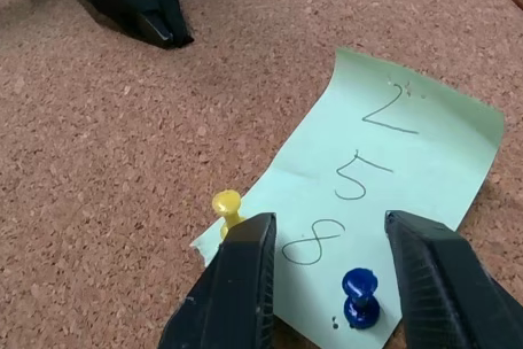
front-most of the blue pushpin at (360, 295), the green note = the blue pushpin
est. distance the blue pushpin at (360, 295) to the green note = 45mm
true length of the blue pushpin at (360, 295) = 13mm
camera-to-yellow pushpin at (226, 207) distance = 100mm
